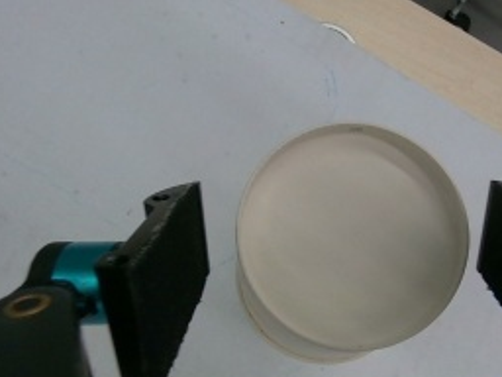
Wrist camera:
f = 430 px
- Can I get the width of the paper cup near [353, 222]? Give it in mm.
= 54
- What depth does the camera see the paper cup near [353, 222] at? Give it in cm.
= 10.2
